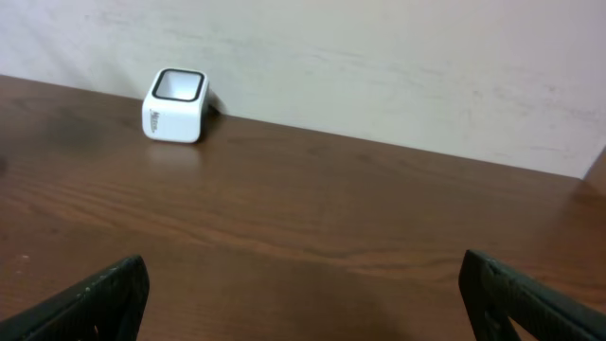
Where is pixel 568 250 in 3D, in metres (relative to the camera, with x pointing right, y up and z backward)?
(0.354, -0.107, -0.401)

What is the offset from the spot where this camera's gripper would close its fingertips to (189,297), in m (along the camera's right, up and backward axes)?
(-0.095, -0.076, -0.169)

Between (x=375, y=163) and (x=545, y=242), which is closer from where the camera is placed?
(x=545, y=242)

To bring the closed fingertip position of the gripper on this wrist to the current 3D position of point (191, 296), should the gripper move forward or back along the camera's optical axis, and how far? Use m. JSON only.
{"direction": "forward", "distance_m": 0.170}

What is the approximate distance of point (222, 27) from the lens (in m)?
0.530

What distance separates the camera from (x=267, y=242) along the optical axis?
1.088 feet

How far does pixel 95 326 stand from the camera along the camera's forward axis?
70 millimetres

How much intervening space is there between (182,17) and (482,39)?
511mm

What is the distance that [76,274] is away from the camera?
0.873 ft

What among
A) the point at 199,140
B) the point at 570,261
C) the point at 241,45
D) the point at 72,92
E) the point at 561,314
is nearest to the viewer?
the point at 561,314

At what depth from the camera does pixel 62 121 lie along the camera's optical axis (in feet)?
1.598

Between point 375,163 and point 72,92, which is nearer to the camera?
point 375,163

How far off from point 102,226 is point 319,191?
26.0 cm

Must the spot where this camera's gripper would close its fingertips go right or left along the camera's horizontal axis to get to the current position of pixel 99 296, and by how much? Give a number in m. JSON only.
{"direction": "left", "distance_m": 0.047}

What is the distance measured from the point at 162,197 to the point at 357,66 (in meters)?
0.386

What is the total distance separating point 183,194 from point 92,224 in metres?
0.099

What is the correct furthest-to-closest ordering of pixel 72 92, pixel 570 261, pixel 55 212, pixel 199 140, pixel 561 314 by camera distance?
pixel 72 92
pixel 199 140
pixel 570 261
pixel 55 212
pixel 561 314

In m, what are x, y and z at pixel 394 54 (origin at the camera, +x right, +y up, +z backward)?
(0.163, 0.198, -0.530)

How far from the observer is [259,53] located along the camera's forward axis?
54.7cm

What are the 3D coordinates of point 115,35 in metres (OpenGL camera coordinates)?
(-0.334, 0.243, -0.553)

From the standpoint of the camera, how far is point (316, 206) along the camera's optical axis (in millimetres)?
400

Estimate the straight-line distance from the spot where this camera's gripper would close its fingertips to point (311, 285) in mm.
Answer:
212

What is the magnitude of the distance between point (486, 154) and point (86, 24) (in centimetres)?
79.1

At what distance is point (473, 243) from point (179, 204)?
0.366 metres

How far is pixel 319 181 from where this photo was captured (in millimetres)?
451

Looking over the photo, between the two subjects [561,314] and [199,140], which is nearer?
[561,314]

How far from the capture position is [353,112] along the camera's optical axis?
586 millimetres
